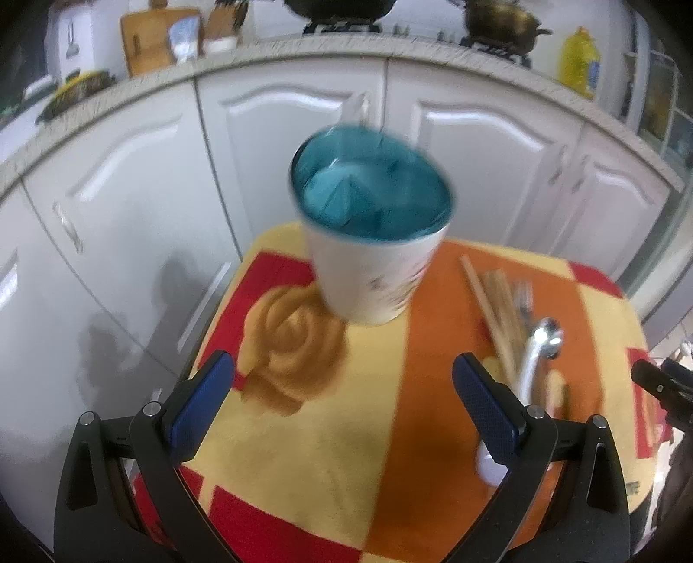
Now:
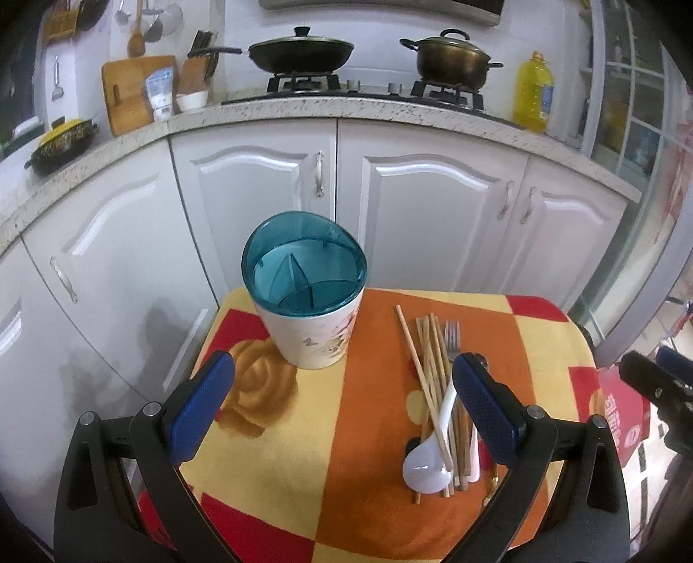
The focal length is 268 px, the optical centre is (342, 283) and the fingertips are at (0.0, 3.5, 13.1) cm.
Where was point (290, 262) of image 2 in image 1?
[347, 187]
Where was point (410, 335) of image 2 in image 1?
[482, 291]
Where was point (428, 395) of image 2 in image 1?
[504, 360]
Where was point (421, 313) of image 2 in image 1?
[488, 269]
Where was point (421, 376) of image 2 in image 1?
[496, 338]
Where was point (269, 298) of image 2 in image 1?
[326, 220]
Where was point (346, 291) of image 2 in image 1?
[426, 220]
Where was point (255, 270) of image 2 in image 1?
[305, 189]
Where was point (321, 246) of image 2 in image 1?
[386, 170]
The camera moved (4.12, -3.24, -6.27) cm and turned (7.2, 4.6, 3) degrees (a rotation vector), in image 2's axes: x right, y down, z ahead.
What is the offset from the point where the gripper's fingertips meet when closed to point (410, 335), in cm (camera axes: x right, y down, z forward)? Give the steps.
Same point in image 1: (482, 291)
Lens distortion: too large to triangulate
Estimated depth ≈ 33.4 cm
Right of the camera ≈ 8.7 cm
Down from the camera ≈ 6.8 cm
From the fingertips = (right, down, depth) − fingertips = (8.7, 6.8, 33.4) − (0.0, 3.5, 13.1) = (8.7, 3.3, 20.3) cm
Is that point where the fingertips would close? no
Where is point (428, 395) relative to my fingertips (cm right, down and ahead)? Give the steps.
Same point in image 1: (504, 360)
Lens distortion: too large to triangulate
Estimated depth ≈ 27.2 cm
Right of the camera ≈ 9.6 cm
Down from the camera ≈ 12.6 cm
From the fingertips = (right, down, depth) − fingertips = (9.6, 12.6, 27.2) − (0.0, 3.5, 13.1) = (9.6, 9.1, 14.1) cm
Is that point where the fingertips would close? no
